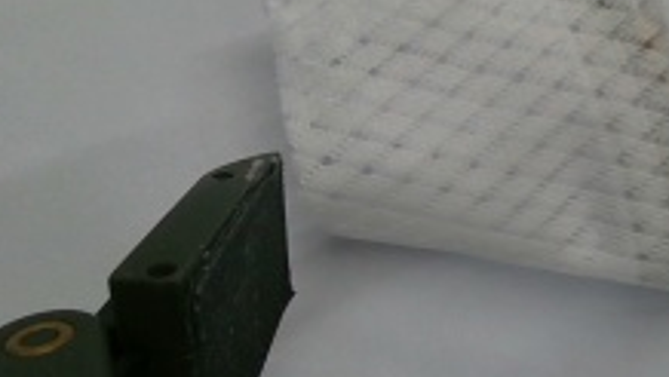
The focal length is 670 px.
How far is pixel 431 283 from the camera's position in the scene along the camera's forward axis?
143 millimetres

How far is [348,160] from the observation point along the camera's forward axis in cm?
12.3

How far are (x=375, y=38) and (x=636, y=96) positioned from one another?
60mm

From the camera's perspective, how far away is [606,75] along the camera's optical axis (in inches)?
5.61

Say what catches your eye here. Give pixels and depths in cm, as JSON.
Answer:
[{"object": "cloth", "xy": [520, 81], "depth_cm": 14.1}]

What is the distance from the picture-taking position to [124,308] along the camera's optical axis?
0.072 m

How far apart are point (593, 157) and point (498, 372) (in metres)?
0.051

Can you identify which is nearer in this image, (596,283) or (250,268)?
(250,268)

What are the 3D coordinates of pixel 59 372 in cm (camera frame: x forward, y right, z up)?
(6.7, -2.5, -1.7)

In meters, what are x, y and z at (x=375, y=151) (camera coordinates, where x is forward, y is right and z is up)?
(0.127, 0.008, 0.007)

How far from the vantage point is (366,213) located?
0.133 m

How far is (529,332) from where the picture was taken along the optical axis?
0.143 m

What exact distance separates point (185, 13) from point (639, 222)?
11.1 cm

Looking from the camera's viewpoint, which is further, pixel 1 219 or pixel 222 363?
pixel 1 219

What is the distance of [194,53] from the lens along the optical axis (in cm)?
15.3

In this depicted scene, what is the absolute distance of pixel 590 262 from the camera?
0.141 m

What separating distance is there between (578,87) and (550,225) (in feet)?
0.103

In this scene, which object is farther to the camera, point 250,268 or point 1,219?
point 1,219
